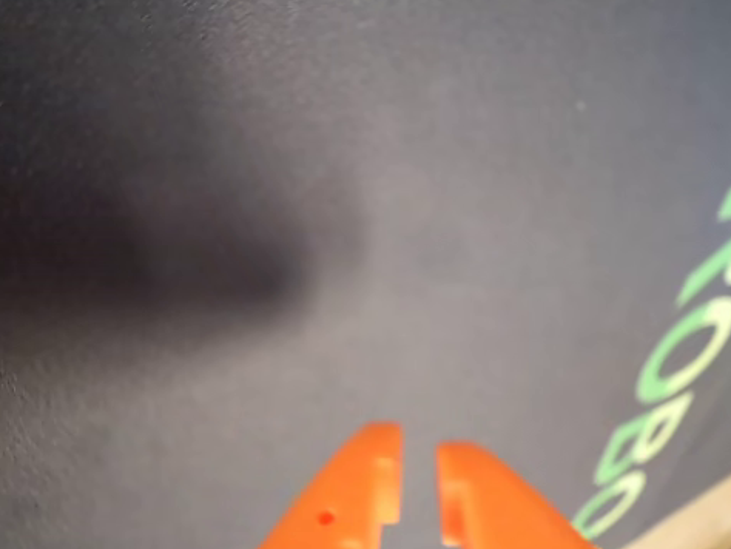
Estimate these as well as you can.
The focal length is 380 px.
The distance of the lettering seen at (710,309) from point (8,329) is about 411mm.
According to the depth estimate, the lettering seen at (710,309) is 284mm from the camera.
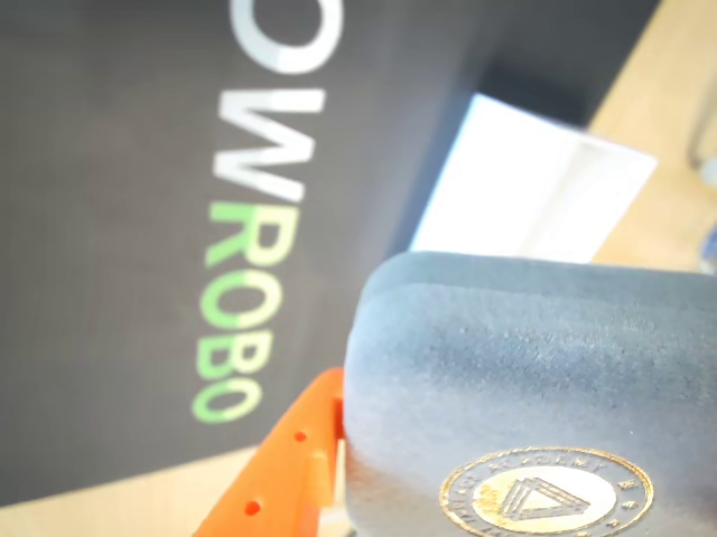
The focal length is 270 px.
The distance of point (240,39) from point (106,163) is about 141mm.
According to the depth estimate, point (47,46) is 178mm from the camera.
